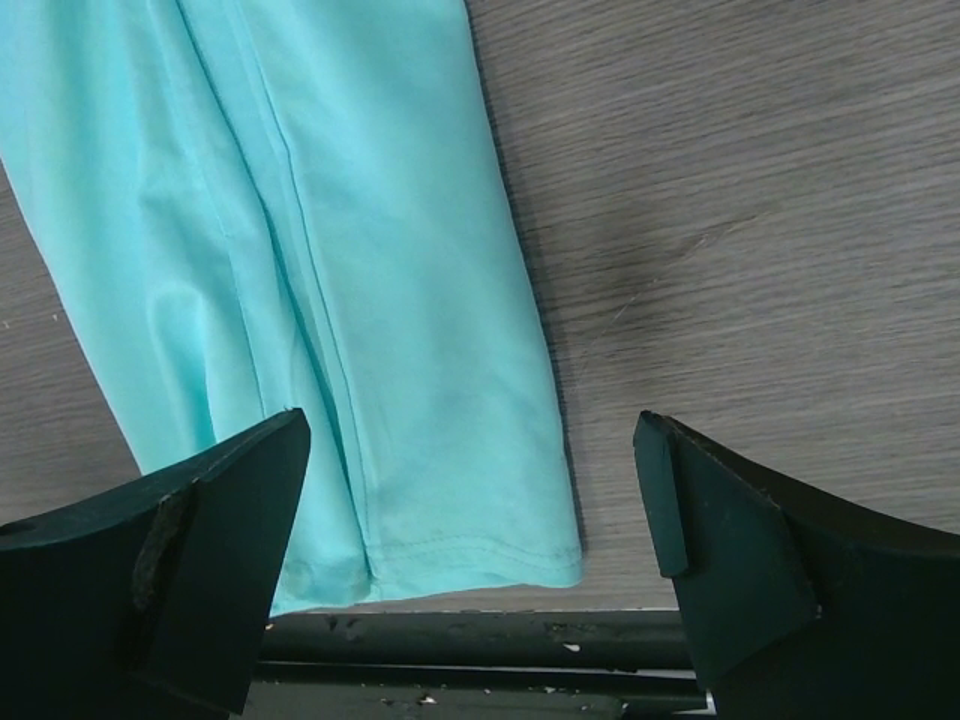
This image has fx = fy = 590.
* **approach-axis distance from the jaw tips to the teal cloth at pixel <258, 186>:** 4.8 inches
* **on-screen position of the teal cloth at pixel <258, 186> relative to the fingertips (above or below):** above
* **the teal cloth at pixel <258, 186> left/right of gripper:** left
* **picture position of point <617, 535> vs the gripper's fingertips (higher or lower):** lower
